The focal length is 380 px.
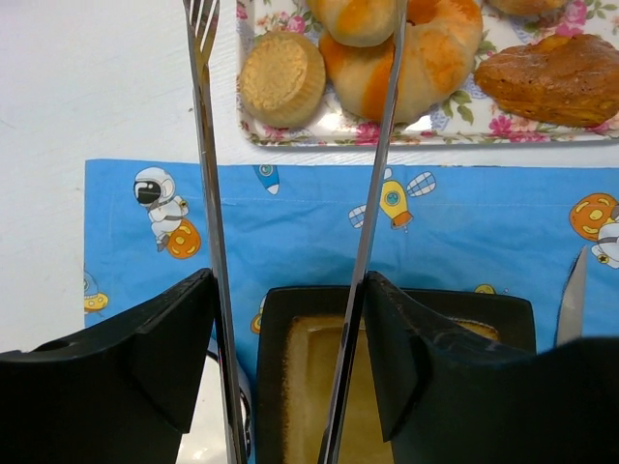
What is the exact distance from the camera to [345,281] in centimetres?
29.5

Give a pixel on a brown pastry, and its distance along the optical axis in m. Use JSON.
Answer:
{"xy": [556, 77], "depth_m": 0.253}

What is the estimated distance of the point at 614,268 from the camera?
0.271m

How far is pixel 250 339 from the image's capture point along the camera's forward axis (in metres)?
0.309

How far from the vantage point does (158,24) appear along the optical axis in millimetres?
319

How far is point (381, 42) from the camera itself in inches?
9.18

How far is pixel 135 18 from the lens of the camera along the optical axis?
322 mm

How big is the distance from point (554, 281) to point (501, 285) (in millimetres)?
38

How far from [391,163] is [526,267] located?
127 mm

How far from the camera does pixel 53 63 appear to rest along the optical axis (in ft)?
1.099

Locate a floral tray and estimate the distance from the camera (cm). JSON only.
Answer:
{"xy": [416, 132], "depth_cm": 28.7}

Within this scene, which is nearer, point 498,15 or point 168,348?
point 168,348

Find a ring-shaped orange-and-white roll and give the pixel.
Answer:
(435,53)

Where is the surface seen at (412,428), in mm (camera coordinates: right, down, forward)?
(24, 42, 81)

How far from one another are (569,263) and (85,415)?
1.034ft

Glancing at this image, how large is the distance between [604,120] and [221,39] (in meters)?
0.293

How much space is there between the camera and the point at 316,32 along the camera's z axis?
11.60 inches

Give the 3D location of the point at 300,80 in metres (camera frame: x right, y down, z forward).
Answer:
(-0.001, -0.107, 0.261)

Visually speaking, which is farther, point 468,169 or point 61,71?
point 61,71

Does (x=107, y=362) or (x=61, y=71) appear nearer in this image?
(x=107, y=362)

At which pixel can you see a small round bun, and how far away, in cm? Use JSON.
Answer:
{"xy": [282, 77], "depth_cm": 26.1}
